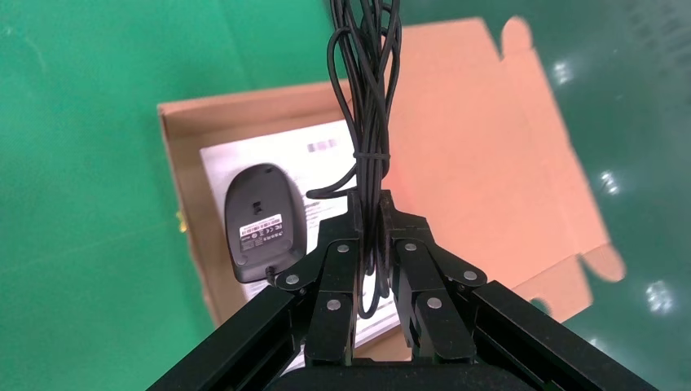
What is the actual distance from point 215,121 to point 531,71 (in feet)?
1.16

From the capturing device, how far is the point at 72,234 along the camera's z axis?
252mm

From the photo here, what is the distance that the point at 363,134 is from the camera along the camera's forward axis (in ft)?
0.44

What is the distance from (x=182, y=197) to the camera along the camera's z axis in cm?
28.7

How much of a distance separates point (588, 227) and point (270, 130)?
1.174 ft

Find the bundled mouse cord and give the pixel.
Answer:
[368,106]

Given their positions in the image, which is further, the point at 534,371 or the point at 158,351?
the point at 158,351

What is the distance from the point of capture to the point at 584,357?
0.242ft

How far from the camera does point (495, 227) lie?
1.132 feet

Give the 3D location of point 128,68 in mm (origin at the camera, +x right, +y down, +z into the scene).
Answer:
(-184, -110, 296)

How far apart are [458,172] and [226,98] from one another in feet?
0.72

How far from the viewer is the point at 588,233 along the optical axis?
390 mm

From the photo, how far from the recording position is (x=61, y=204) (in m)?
0.25

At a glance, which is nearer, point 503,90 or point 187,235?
point 187,235

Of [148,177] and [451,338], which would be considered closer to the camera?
[451,338]

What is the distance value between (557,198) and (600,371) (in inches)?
14.20

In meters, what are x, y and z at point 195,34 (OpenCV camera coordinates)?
(-0.142, -0.154, 0.329)

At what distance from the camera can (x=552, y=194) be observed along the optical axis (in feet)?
1.25
